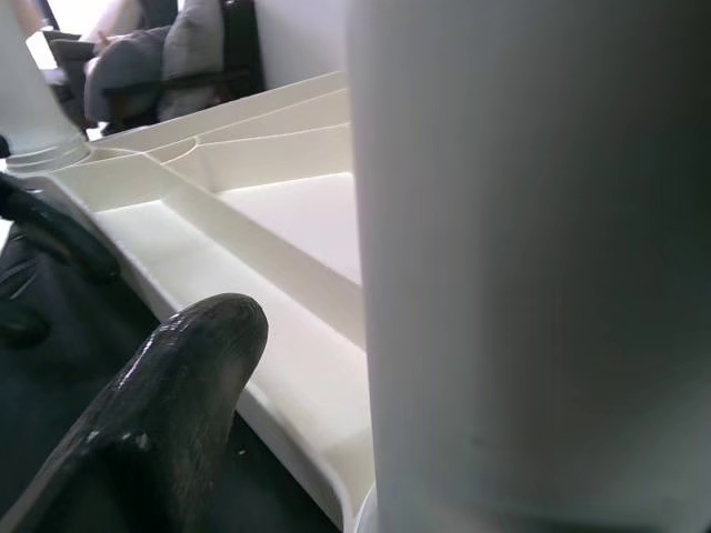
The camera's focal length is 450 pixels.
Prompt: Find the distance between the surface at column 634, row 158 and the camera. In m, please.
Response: Approximately 0.037 m.

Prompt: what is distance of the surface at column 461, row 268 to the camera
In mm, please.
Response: Approximately 46 mm.

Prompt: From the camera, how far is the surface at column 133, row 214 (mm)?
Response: Approximately 253 mm.

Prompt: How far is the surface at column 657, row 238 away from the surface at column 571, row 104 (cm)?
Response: Approximately 3.0 cm.

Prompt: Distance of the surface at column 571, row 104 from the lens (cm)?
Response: Approximately 3.5 cm.

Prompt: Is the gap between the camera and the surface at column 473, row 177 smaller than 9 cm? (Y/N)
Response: Y.

